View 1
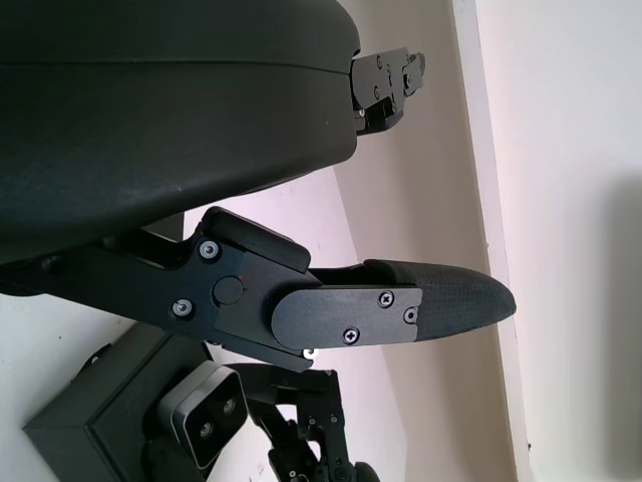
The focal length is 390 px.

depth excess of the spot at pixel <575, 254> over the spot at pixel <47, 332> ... 46.0 centimeters.
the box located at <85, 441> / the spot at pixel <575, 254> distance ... 71.8 centimeters.
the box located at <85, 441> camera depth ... 17.1 centimeters.
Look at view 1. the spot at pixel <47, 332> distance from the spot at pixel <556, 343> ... 80.2 centimeters.
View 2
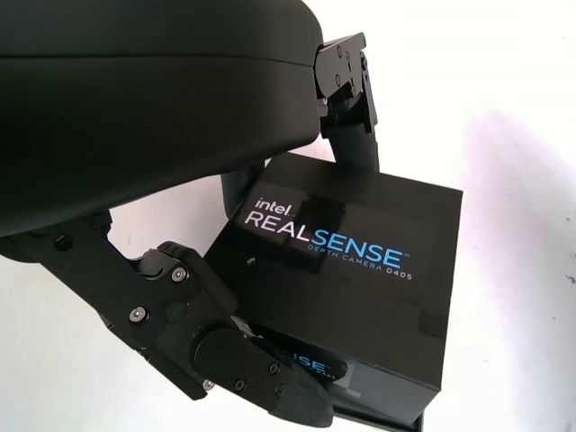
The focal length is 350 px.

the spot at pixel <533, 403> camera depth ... 18.3 centimeters.
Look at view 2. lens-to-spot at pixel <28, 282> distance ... 20.9 centimeters.
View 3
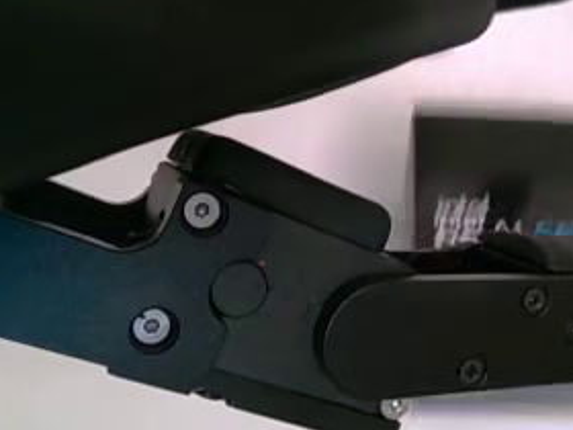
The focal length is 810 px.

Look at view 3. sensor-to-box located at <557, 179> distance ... 27.1 centimeters.
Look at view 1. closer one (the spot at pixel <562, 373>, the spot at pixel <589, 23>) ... The spot at pixel <589, 23>.
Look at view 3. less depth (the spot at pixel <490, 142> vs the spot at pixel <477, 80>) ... The spot at pixel <490, 142>.
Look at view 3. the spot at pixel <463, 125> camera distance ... 28.3 centimeters.
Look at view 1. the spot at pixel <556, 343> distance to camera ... 72.9 centimeters.
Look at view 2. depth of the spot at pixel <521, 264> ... 22.0 centimeters.
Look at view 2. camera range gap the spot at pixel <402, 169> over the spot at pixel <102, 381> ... 7.0 centimeters.
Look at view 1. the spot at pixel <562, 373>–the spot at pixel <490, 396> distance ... 14.3 centimeters.
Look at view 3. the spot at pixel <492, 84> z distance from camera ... 32.6 centimeters.
